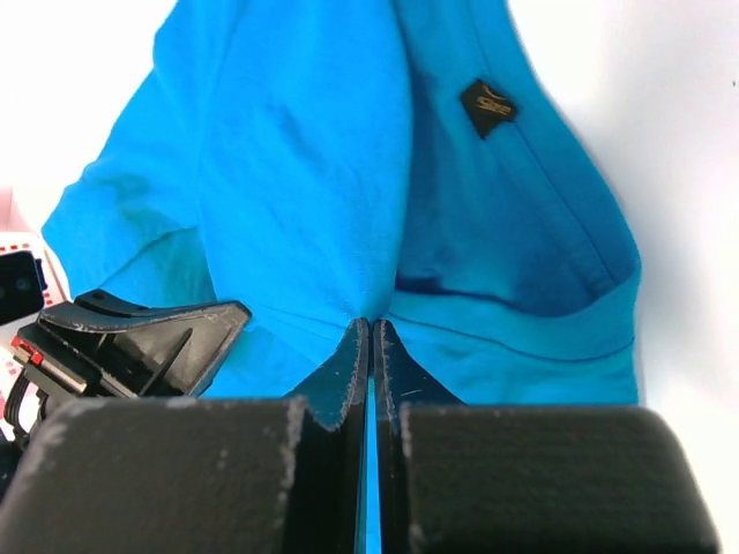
the small dark label seen at 486,106 depth (from camera) (mm) = 157
the spot at 537,207 depth (from camera) (mm) = 162
the spot at 718,346 depth (from camera) (mm) = 150
the small dark label seen at 486,106 / the spot at 592,389 distance (mm) = 117
measured depth of the spot at 471,324 (mm) = 200
spatial distance the spot at 128,327 to the spot at 718,346 (mm) = 306
camera depth of the spot at 415,189 (mm) = 199
camera-to-spot at 119,336 distance (mm) = 280
